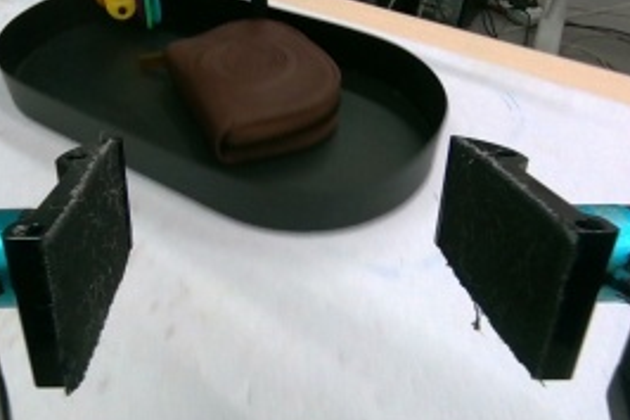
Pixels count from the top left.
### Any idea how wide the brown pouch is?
It's about 0.084 meters across.

